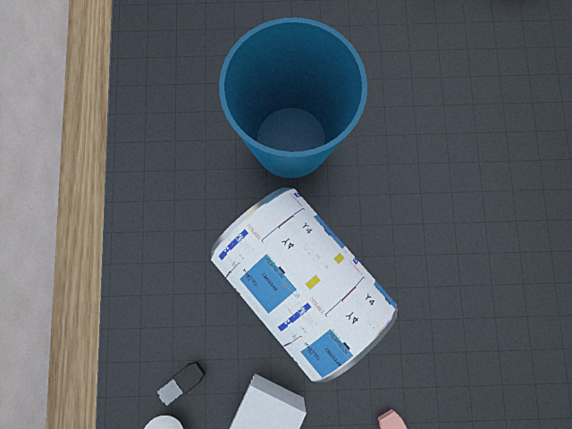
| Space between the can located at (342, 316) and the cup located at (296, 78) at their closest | 1.2 cm |
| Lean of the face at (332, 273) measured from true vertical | 64 degrees |
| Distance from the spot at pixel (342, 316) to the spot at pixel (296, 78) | 16.7 cm |
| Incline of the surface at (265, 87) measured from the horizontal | 82 degrees |
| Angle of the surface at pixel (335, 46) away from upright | 8 degrees |
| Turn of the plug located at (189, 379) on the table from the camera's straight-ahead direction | 52 degrees |
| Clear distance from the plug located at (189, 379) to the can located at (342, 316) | 6.1 cm |
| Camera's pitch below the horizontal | 81 degrees |
